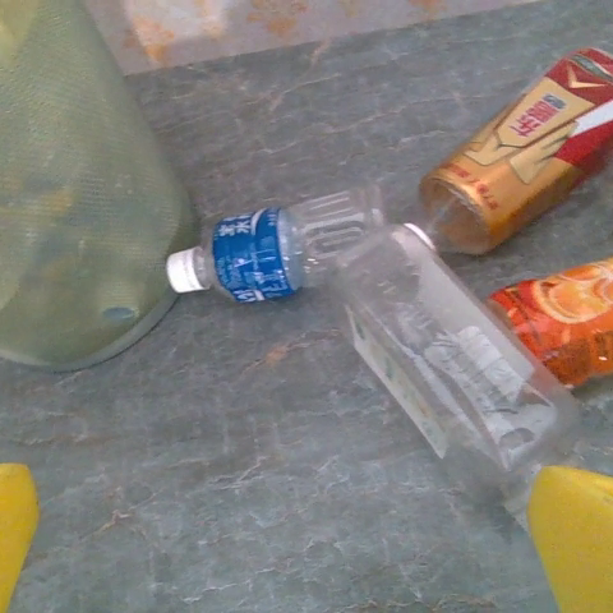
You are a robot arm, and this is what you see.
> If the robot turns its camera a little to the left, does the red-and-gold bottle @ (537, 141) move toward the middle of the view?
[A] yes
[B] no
[B]
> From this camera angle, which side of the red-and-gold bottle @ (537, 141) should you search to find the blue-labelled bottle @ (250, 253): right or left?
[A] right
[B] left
[B]
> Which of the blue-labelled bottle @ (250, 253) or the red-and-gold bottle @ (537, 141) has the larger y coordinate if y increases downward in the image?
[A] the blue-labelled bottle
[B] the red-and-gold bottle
[A]
